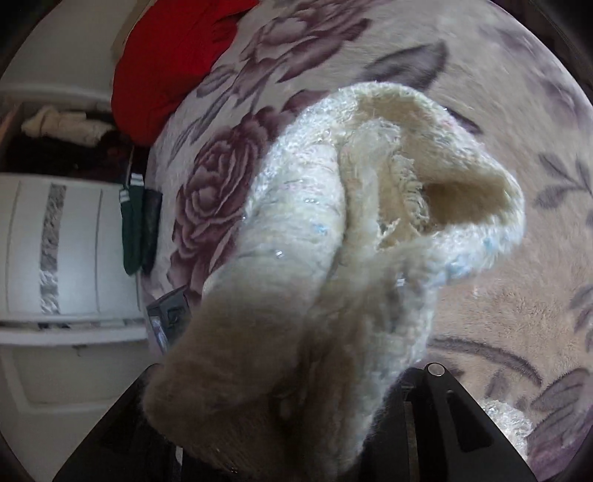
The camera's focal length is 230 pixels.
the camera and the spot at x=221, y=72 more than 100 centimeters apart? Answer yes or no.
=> no
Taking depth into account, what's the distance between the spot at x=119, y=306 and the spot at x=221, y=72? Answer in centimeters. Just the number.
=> 143.2
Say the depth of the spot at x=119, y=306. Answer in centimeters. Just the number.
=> 114.5
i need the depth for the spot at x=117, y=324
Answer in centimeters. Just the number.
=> 112.1
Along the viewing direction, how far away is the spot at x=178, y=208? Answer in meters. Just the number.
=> 0.621
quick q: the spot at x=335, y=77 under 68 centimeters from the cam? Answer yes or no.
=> yes
